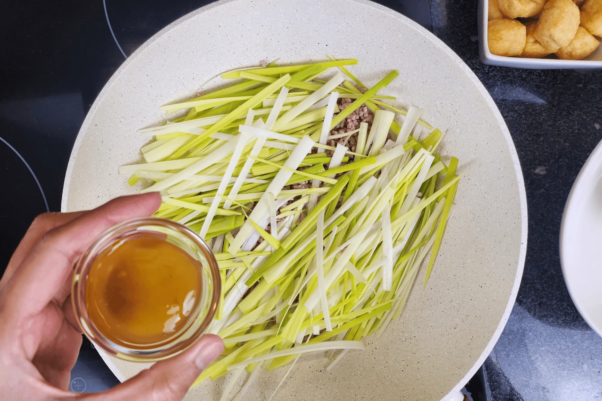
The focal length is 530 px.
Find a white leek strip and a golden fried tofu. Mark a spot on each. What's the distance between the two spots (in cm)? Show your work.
White leek strip: at (301, 350), depth: about 30.8 cm
Golden fried tofu: at (506, 37), depth: about 30.5 cm
Gap across the image: about 21.6 cm
Depth gap = 30.8 - 30.5 = 0.3 cm
Straight-line distance = sqrt(gap across the image^2 + depth gap^2) = sqrt(21.6^2 + 0.3^2) = 21.6 cm
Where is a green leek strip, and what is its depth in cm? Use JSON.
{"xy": [287, 68], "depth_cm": 31.0}
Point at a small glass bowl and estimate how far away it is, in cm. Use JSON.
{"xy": [195, 316], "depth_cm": 25.4}
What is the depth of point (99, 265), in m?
0.25
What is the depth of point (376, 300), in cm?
32.2
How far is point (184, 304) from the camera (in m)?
0.25
